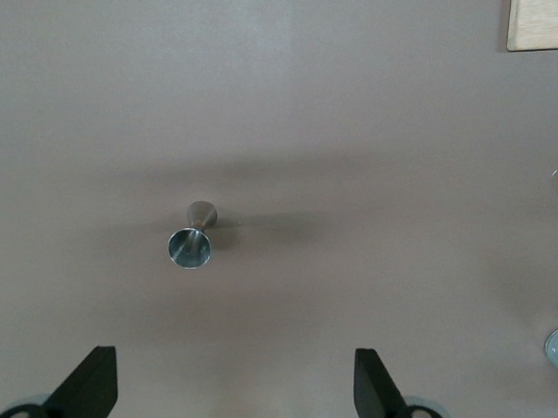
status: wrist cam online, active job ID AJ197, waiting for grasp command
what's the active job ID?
Job ID AJ197
How far is the spot at pixel (x=326, y=325) from where the picture was taken, in inches? No need to be exact. Leave out the unit.
24
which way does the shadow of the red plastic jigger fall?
It's shiny metal, not red plastic; shadow falls right.
How far is the spot at pixel (x=77, y=130) from me, looking through this camera, in inches? No need to be exact. Leave out the unit.
19
Who's farther from the camera here, the small metal jigger at (x=192, y=239) or the spot at pixel (x=447, y=256)?
spot at pixel (x=447, y=256)
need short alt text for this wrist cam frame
Metal double-ended cup between gripper fingers on grey surface
Pick the farther one: the spot at pixel (x=319, y=309) or the spot at pixel (x=56, y=134).
spot at pixel (x=319, y=309)
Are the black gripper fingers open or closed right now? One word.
Open
